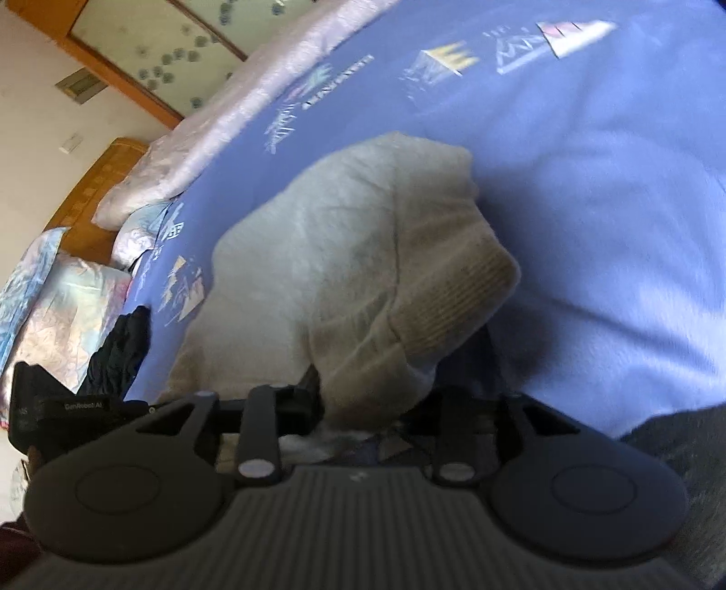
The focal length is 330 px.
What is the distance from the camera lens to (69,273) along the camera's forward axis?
2.516 feet

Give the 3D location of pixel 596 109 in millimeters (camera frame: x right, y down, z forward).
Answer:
(175, -130, 173)

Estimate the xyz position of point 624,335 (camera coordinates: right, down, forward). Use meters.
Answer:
(0.124, 0.022, 0.119)

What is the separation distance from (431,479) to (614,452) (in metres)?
0.041

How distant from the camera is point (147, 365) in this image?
19.09 inches

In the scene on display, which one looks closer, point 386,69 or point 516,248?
point 516,248

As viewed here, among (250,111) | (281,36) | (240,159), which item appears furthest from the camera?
(281,36)

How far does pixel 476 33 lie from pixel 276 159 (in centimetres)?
36.2

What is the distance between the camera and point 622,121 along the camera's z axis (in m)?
0.154

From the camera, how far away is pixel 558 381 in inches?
5.23

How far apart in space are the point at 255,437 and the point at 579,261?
0.556 ft

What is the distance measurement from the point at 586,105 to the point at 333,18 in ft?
2.474

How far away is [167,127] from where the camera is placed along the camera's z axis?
1.844 meters

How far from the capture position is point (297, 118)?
56.3cm

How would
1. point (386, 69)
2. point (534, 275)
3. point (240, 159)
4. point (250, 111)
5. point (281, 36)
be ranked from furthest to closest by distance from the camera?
point (281, 36), point (250, 111), point (240, 159), point (386, 69), point (534, 275)

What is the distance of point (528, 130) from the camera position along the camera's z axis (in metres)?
0.209

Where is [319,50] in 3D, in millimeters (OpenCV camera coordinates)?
(-94, -610, 705)

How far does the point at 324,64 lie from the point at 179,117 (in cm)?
178.6

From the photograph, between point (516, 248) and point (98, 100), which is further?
point (98, 100)

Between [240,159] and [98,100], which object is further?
[98,100]

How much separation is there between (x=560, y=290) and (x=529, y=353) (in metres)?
0.037

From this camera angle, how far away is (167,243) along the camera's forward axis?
2.588ft

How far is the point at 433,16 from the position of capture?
0.454 metres
